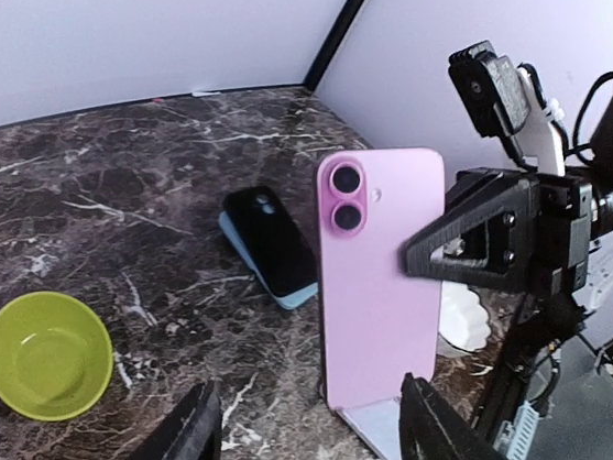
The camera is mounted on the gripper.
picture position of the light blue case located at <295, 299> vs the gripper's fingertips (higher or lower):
higher
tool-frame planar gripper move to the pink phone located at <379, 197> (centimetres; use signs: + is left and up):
[-3, 2]
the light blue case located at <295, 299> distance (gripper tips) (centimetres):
35
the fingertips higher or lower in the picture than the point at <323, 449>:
higher
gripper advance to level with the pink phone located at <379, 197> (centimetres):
10
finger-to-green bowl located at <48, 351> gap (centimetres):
30
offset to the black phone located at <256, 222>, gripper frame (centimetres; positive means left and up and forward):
[6, -13, 36]
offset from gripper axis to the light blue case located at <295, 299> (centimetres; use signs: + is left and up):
[1, -20]
